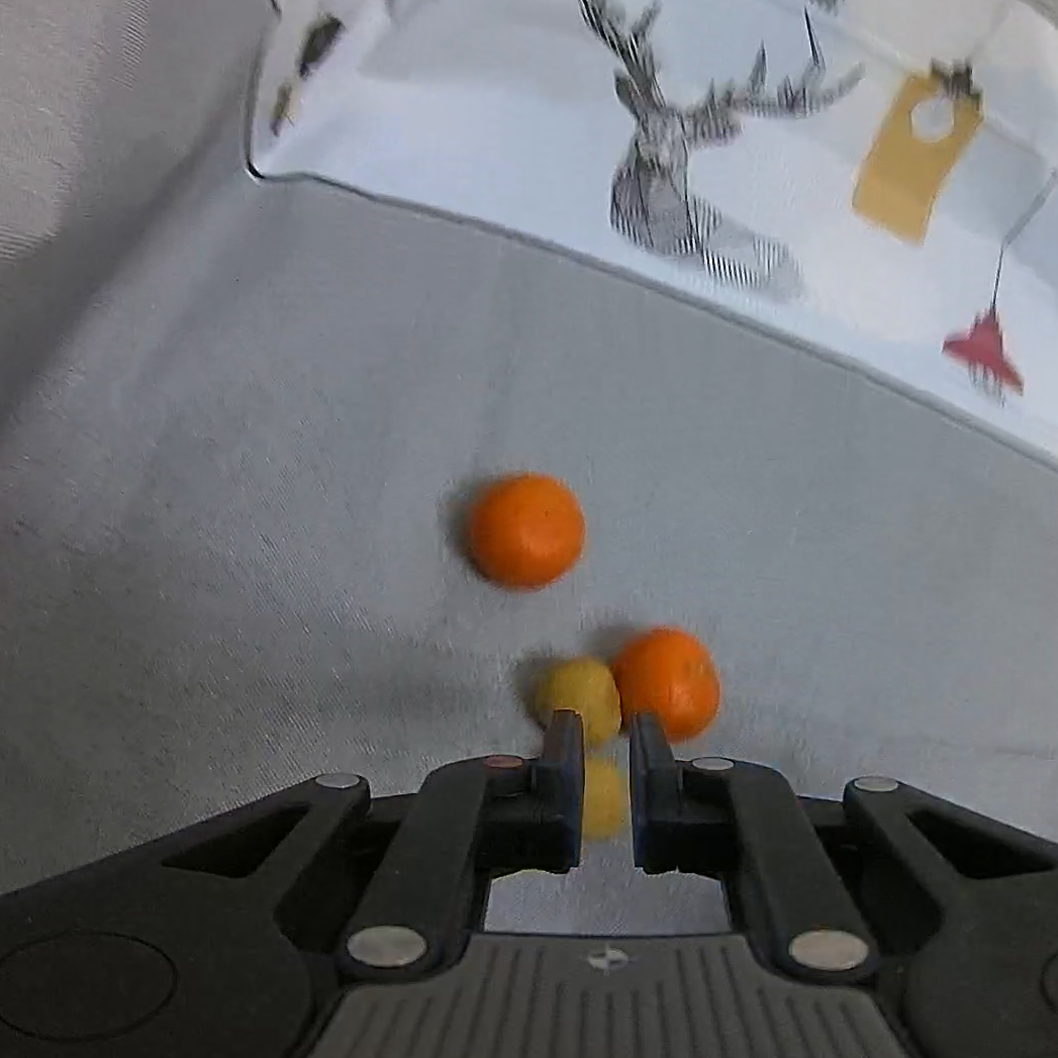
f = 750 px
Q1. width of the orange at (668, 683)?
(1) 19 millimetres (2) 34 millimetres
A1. 2

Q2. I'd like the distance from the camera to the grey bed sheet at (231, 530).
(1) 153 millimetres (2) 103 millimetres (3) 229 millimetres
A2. 3

